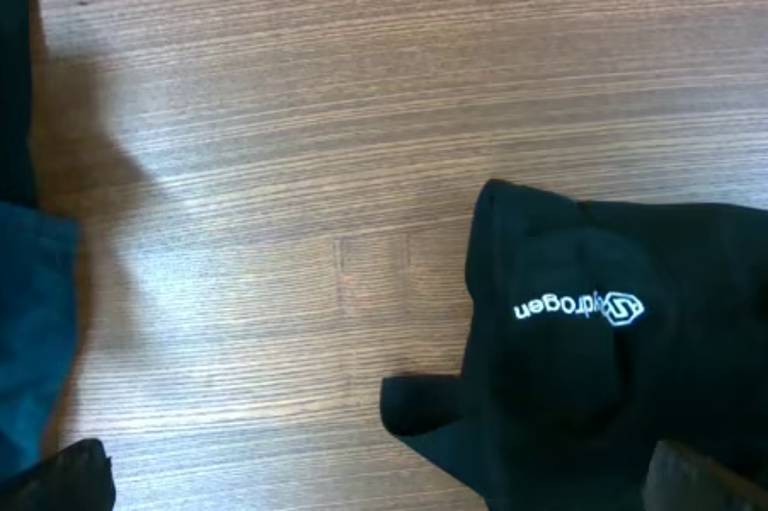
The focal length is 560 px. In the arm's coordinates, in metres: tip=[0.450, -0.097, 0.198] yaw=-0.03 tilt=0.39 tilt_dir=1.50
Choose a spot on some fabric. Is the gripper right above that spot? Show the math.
Fabric: at (710, 327)
Where the gripper would land: (375, 309)
Error right in the image ≈ 0.174 m
Error up in the image ≈ -0.007 m
Image right, in the arm's axes = (cos(yaw), sin(yaw)) = (cos(-0.03), sin(-0.03)) = (1.000, -0.030)
Image up, in the arm's axes = (-sin(yaw), cos(yaw)) = (0.030, 1.000)
Move = error right * image right + error up * image up = 0.174 * (1.000, -0.030) + (-0.007) * (0.030, 1.000) = (0.174, -0.012) m
Goal = tip + move = (0.450, -0.097) + (0.174, -0.012) = (0.624, -0.109) m
Distance to move = sqrt(0.174^2 + (-0.012)^2) = 0.174 m
Lined up (within 0.02 m)? 0.174 >= 0.02, so no
